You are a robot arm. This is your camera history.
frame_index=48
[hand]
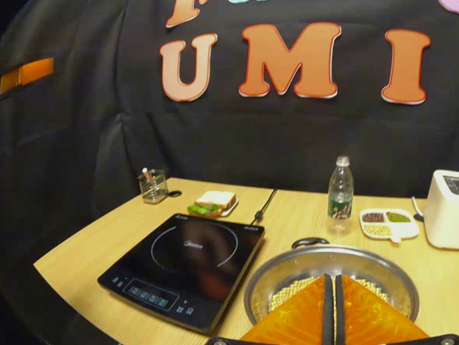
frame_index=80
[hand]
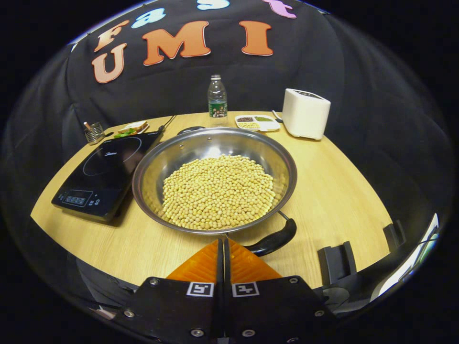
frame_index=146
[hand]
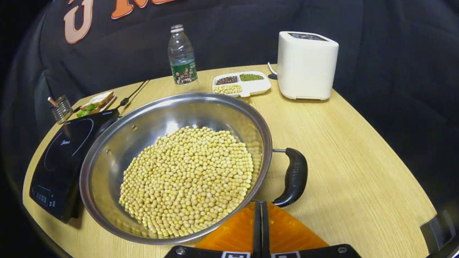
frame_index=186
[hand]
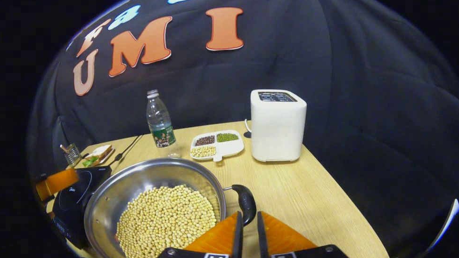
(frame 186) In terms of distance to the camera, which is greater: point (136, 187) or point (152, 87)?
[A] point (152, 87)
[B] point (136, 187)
[A] point (152, 87)
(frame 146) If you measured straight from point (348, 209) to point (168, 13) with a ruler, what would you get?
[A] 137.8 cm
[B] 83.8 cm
[B] 83.8 cm
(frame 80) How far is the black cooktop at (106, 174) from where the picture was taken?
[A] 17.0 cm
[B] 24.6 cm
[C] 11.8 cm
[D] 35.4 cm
[B] 24.6 cm
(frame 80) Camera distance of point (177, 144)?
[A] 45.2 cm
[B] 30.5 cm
[B] 30.5 cm
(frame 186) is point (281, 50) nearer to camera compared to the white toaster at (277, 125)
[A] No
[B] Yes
[A] No
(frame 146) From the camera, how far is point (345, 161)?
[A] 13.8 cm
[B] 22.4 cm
[B] 22.4 cm
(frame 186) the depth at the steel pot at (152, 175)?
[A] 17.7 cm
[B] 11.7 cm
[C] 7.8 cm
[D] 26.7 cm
[D] 26.7 cm
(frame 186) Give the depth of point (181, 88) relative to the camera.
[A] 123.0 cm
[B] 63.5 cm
[B] 63.5 cm
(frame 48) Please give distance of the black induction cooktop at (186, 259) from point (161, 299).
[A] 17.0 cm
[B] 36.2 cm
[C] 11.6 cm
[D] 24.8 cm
[C] 11.6 cm
